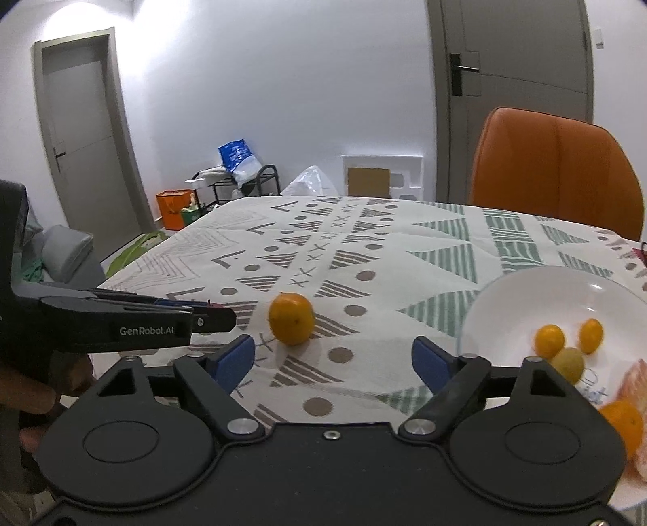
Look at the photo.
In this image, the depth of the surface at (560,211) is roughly fifty-six centimetres.
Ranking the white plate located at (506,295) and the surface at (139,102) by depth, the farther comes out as the surface at (139,102).
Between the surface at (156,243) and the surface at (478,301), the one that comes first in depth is the surface at (478,301).
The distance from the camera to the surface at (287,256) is thirty-four centimetres.
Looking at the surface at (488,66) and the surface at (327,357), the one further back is the surface at (488,66).
